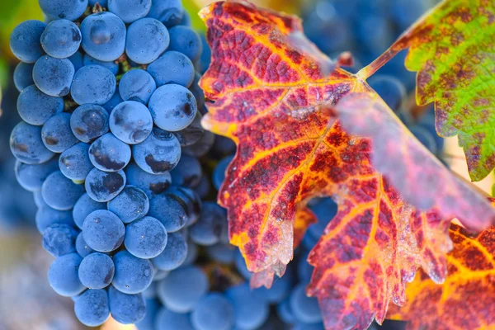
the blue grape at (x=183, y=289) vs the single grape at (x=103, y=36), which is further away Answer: blue grape
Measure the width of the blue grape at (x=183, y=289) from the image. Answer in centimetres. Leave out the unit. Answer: 1.3
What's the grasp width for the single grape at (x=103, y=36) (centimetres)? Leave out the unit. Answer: 1.4
